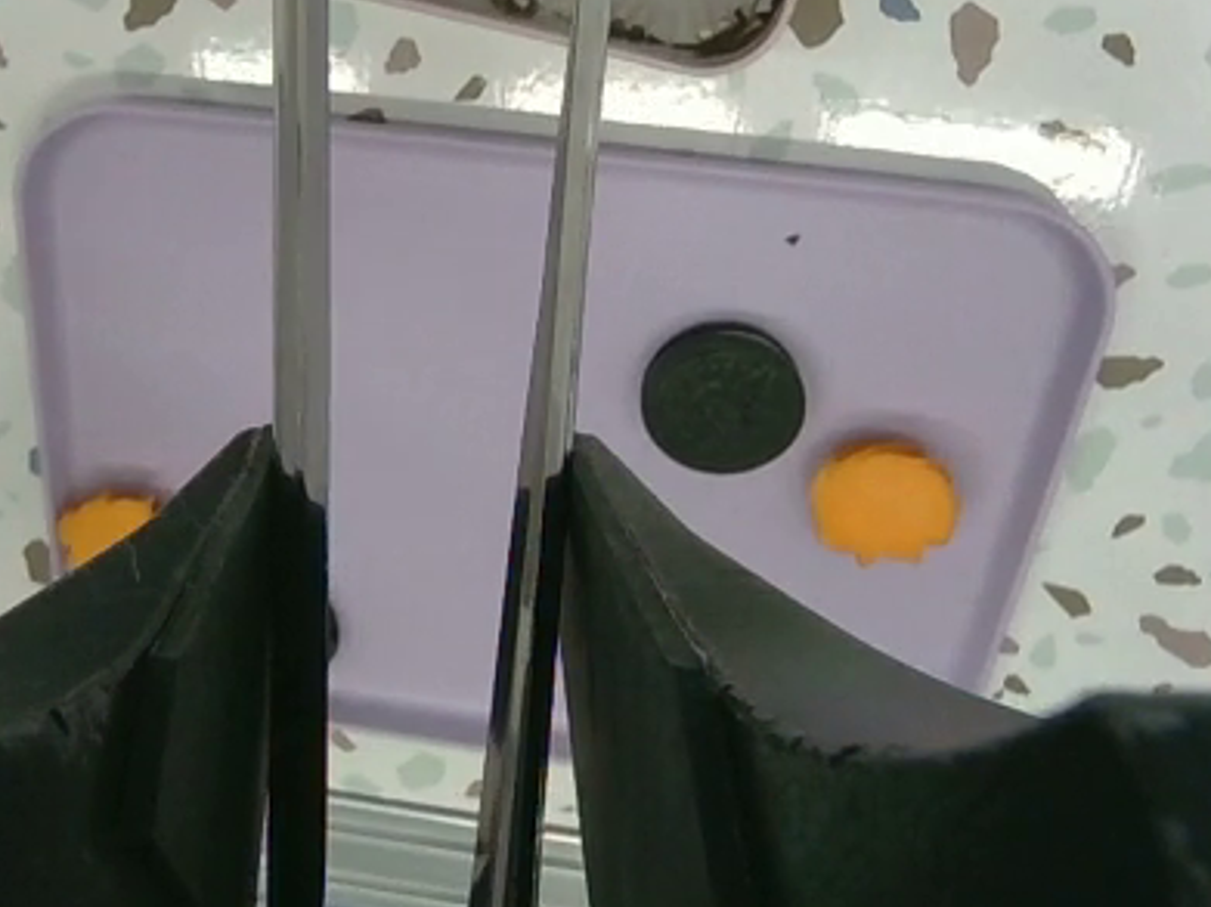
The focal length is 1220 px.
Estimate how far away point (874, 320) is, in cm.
34.3
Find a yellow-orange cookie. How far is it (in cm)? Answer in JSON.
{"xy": [881, 496], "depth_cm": 34.9}
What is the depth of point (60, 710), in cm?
6.6
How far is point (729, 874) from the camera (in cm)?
6.6
